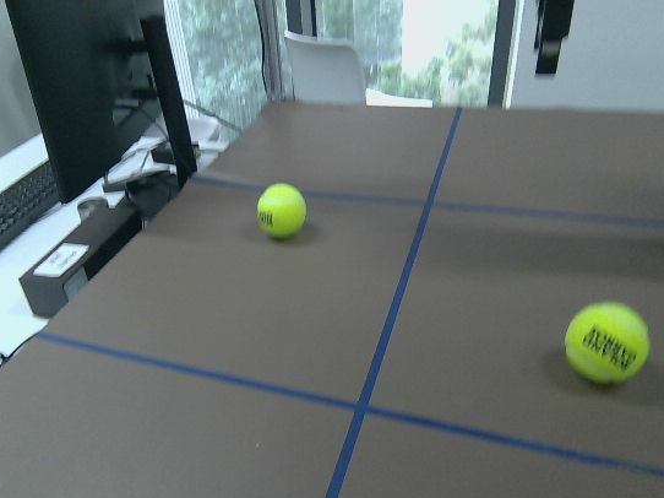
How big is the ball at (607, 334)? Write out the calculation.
Physical span ≈ 8.2 cm
Edge pixels: (607, 302), (607, 383)
Span in the image = 383 − 302 = 81 px
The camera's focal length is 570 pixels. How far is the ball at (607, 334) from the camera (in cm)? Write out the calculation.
Distance = focal length × physical span ÷ span in the image = 570 × 8.2 ÷ 81 = 57.7 cm
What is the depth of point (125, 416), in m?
0.668
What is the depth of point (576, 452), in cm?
54.8
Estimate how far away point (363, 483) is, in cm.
57.3
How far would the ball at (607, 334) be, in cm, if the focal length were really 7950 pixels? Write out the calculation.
Distance = focal length × physical span ÷ span in the image = 7950 × 8.2 ÷ 81 = 804.8 cm
